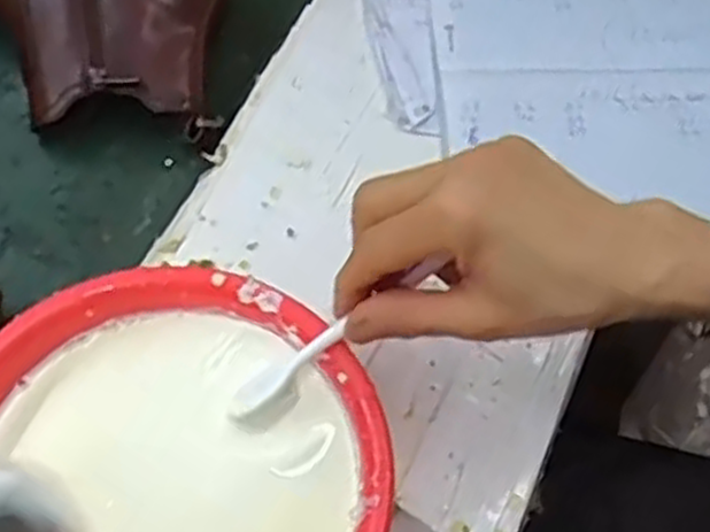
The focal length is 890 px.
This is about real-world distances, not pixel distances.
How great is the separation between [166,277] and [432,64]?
23.9 centimetres

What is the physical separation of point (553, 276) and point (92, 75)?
1.110ft

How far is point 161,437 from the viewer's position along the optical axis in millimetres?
406

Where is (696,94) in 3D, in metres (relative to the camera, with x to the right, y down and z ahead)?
(0.216, -0.108, 0.551)

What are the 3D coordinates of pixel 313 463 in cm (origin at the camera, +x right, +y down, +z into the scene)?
(-1.8, 8.8, 39.4)

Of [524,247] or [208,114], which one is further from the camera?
[208,114]

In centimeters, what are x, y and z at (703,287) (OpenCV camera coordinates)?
(14.0, 0.9, 34.7)

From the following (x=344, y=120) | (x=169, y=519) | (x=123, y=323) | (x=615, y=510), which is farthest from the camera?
(x=344, y=120)

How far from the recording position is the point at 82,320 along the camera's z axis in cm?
41.3

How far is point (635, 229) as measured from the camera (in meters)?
0.357

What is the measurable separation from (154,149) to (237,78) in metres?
0.080

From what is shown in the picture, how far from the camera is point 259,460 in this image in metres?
0.399

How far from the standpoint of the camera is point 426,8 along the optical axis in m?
0.585

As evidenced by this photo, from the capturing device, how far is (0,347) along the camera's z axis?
1.310 ft

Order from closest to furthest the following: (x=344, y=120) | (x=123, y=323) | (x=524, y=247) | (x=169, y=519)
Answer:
(x=524, y=247)
(x=169, y=519)
(x=123, y=323)
(x=344, y=120)

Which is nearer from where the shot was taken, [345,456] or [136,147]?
[345,456]

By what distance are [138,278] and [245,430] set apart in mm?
86

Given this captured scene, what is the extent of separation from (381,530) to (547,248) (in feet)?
0.439

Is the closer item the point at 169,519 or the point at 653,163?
the point at 169,519

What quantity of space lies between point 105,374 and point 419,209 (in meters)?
0.175

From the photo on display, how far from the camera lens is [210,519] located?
1.276 ft

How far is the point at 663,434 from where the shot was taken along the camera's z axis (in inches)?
26.99

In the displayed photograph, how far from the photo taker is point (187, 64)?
0.569 m
